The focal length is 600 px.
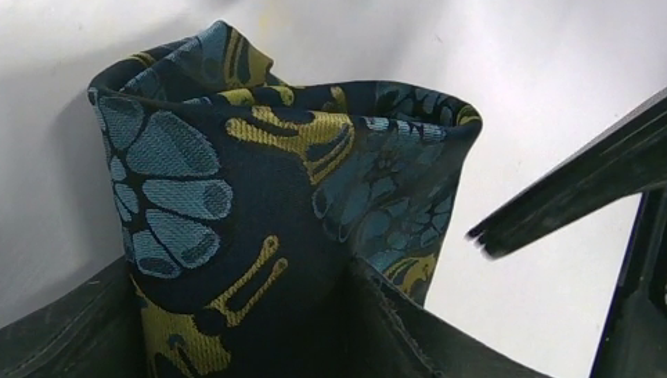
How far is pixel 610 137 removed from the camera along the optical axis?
125mm

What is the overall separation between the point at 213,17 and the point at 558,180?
106 mm

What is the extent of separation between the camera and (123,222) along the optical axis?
114 mm

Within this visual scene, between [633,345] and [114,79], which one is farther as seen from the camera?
[633,345]

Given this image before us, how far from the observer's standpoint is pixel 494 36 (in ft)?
0.92

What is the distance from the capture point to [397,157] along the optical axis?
0.416ft

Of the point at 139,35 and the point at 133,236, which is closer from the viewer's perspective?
the point at 133,236

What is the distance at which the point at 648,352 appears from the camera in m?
0.35

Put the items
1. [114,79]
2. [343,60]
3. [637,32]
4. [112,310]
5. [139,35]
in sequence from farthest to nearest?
1. [637,32]
2. [343,60]
3. [139,35]
4. [114,79]
5. [112,310]

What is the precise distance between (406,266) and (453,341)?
6.6 centimetres

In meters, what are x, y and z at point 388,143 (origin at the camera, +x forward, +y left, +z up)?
(0.122, -0.010, 0.009)

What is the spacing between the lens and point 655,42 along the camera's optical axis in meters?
0.41

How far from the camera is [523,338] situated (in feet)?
0.91

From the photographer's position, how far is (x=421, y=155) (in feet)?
0.44

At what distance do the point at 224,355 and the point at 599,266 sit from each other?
0.27 meters

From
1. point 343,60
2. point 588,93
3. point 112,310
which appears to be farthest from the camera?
point 588,93

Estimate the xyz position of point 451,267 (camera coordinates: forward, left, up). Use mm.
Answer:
(245, -46, -31)

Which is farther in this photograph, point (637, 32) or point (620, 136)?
point (637, 32)

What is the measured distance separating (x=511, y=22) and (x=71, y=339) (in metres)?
0.26

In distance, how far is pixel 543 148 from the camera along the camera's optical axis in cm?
30.1

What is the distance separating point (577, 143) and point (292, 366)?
0.826ft

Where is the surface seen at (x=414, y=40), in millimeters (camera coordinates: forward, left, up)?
(239, -31, 57)

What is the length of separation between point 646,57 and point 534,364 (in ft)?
0.73
